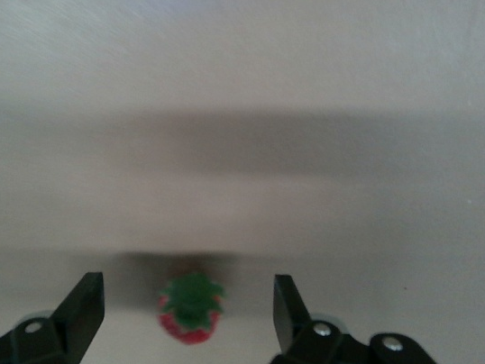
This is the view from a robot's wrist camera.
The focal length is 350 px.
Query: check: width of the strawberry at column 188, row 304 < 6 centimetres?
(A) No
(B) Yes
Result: B
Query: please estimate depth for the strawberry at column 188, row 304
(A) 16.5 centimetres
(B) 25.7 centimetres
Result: A
